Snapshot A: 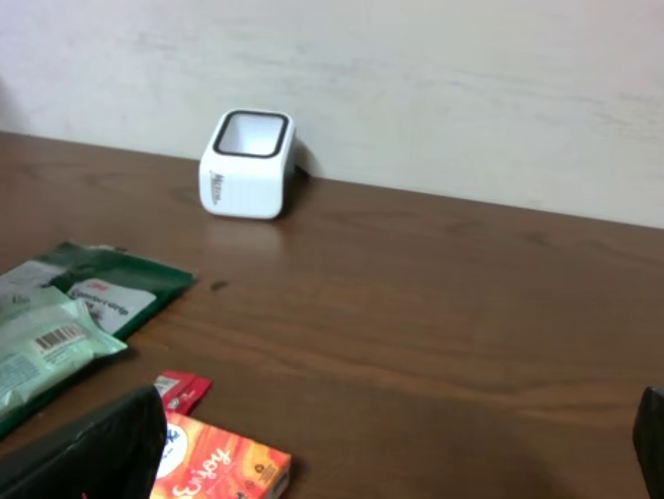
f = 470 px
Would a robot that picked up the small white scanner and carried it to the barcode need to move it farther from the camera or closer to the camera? Closer
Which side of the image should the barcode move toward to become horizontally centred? Right
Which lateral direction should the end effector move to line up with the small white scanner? Left
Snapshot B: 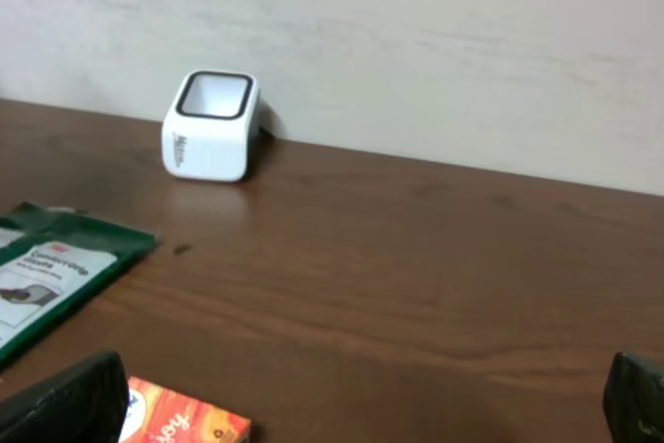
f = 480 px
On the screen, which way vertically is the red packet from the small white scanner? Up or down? Down
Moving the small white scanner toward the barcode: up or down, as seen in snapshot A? Down
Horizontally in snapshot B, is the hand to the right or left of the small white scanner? Right
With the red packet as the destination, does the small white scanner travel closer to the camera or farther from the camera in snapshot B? Closer
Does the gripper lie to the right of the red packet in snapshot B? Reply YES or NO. YES
